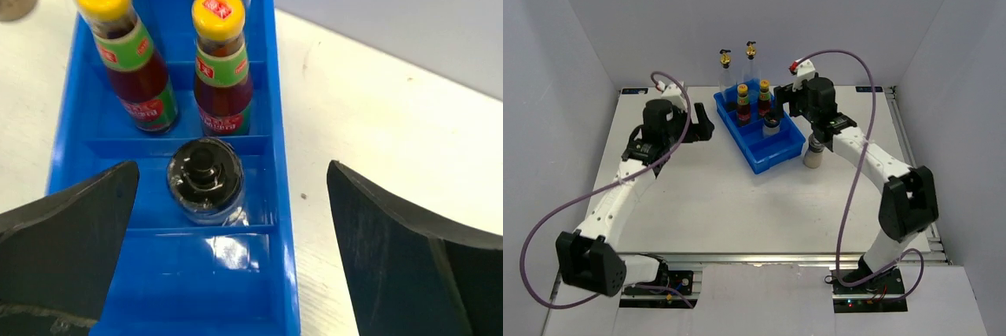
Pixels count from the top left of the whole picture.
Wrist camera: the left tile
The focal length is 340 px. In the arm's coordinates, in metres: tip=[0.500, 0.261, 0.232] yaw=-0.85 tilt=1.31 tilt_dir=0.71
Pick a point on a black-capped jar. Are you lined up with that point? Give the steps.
Black-capped jar: at (204, 179)
Going straight down, the gripper lands at: (233, 228)
Gap right in the image: about -0.020 m
Gap up in the image: about 0.021 m
Image right, in the arm's axes = (cos(yaw), sin(yaw)) = (cos(-0.85), sin(-0.85)) = (0.660, -0.751)
Image up, in the arm's axes = (-sin(yaw), cos(yaw)) = (0.751, 0.660)
Move = gap right * image right + gap up * image up = -0.020 * (0.660, -0.751) + 0.021 * (0.751, 0.660) = (0.003, 0.029) m
Target = tip + move = (0.500, 0.261) + (0.003, 0.029) = (0.503, 0.290) m
Distance to move = sqrt(0.003^2 + 0.029^2) = 0.029 m
Lined up (within 0.02 m)? 0.029 >= 0.02, so no
